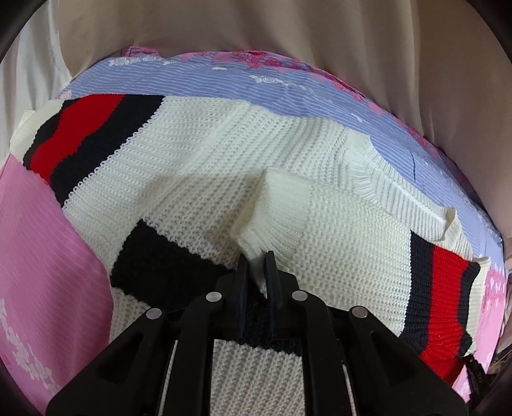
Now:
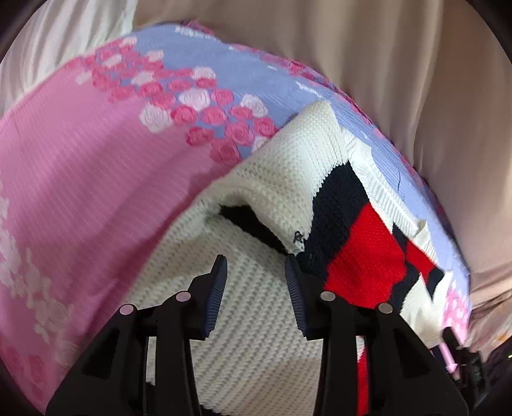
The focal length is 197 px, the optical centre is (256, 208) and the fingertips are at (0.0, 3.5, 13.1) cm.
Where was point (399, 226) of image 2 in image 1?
[423, 232]
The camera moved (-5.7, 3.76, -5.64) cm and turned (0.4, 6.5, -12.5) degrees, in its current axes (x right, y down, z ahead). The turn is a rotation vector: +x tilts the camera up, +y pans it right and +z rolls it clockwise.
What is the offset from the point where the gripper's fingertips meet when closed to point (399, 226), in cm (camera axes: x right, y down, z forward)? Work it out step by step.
In image 1: (423, 232)
Lens distortion: too large to triangulate
Depth ≈ 23.2 cm
Right of the camera ≈ 21.1 cm
Down from the camera ≈ 2.6 cm
From the fingertips = (right, down, depth) - fingertips = (21.1, 2.6, 23.2) - (0.0, 3.5, 13.1) = (21.1, -0.9, 10.1) cm
If I closed now, would that point be between the fingertips? no
